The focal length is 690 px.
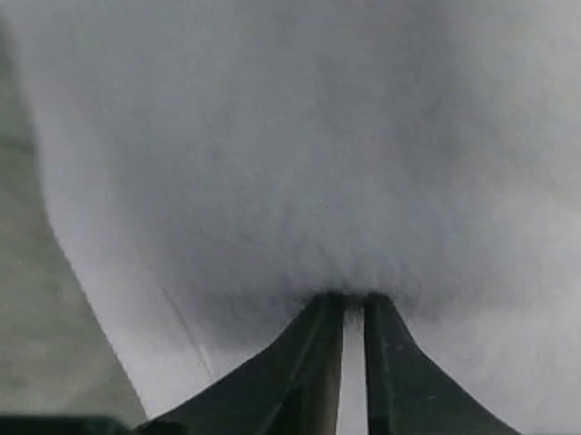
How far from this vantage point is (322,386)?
0.390 ft

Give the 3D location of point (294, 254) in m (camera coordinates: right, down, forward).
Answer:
(0.001, 0.008, 0.141)

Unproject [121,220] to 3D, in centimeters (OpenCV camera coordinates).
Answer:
(-3.2, 0.1, 13.8)

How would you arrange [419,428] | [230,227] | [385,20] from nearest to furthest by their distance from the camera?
[419,428] < [385,20] < [230,227]

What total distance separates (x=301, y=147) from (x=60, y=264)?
56mm

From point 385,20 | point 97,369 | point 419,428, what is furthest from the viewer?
point 97,369

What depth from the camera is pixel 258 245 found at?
14.0 cm

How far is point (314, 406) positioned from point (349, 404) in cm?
6.0

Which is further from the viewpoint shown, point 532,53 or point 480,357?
point 480,357

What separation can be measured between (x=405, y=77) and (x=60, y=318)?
0.089 meters

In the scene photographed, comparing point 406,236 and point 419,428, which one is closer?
point 419,428

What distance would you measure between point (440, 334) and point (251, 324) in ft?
0.139

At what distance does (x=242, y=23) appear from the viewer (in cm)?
11.7

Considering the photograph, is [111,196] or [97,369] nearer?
[111,196]

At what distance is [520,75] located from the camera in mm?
121

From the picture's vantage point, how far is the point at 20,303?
0.492 feet

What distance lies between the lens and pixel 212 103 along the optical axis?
0.125 metres

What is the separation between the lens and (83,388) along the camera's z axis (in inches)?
6.46

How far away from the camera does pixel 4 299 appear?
150 mm

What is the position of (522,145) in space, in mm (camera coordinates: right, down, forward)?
(45, -14, 128)

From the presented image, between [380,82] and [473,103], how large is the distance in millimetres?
18

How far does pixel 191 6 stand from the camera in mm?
116

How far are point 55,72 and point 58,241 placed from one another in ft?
0.118
